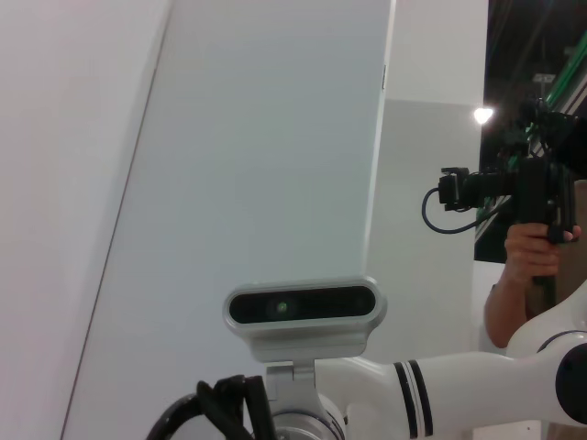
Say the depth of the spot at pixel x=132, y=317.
79.8cm
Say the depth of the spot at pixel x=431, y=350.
169.4cm
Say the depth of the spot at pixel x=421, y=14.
212.6cm
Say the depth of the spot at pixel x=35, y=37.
63.7cm
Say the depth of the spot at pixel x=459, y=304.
175.6cm
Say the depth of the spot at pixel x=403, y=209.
188.0cm
